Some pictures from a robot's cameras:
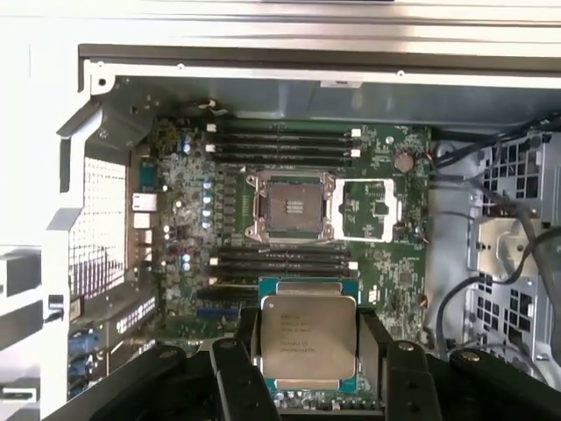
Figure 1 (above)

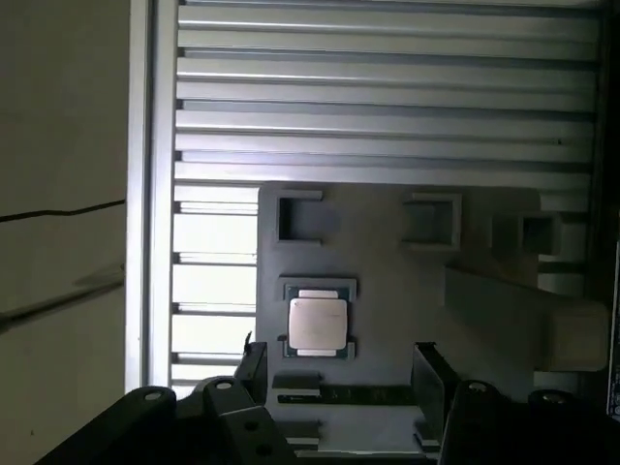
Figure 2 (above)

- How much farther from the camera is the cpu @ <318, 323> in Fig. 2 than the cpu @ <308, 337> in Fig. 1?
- 12.5cm
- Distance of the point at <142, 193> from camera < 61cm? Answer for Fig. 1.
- Yes
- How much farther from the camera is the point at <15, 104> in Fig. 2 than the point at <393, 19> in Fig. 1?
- 72.5cm
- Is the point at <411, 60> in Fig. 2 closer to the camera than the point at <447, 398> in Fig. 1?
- No
